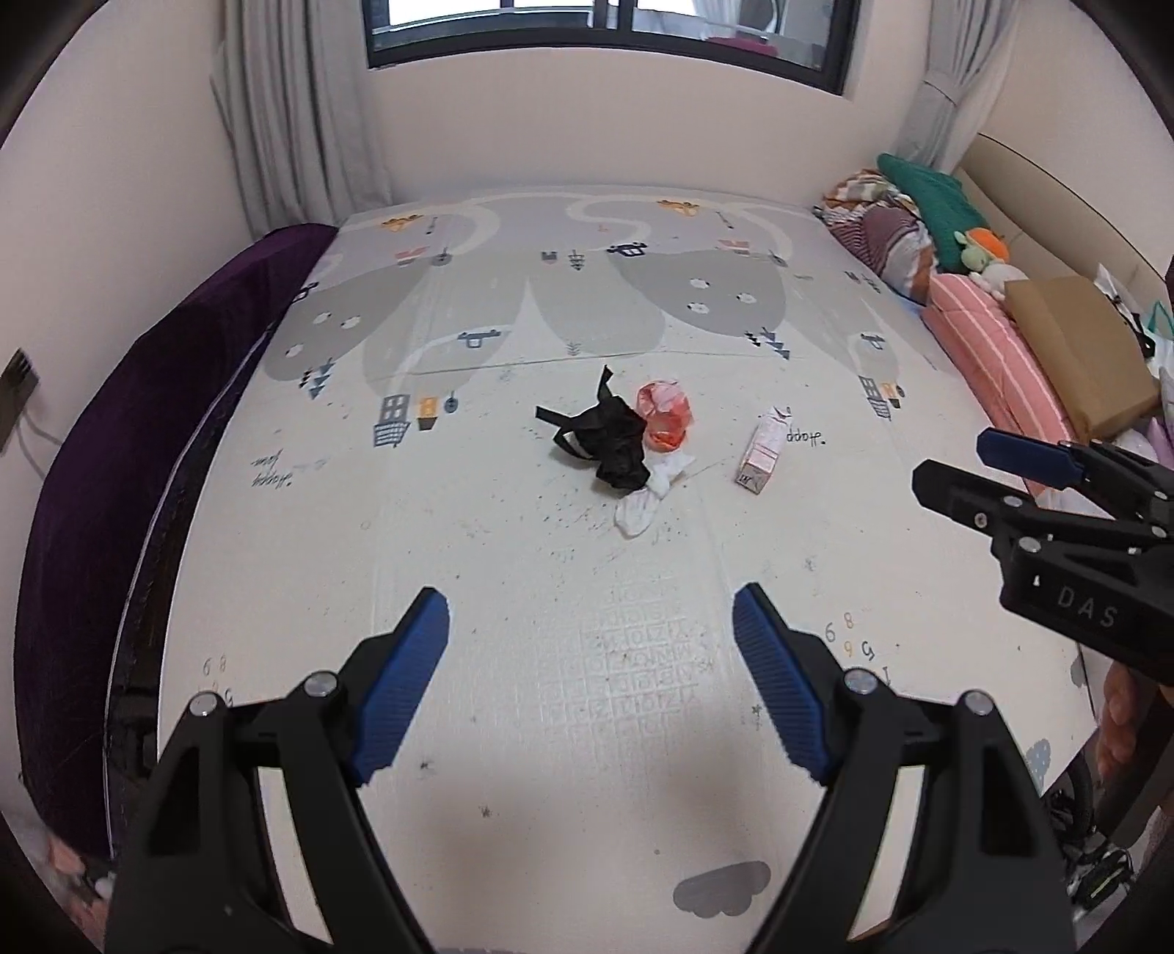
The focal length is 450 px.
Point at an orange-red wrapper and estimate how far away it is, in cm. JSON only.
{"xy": [665, 415], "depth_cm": 56.4}
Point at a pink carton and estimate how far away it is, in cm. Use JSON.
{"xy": [764, 452], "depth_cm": 54.3}
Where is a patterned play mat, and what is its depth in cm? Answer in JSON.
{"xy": [514, 588], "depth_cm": 48.5}
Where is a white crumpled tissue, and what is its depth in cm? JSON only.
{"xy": [646, 500], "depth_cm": 53.9}
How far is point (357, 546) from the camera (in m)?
0.496
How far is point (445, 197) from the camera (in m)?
1.117
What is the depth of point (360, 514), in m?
0.521
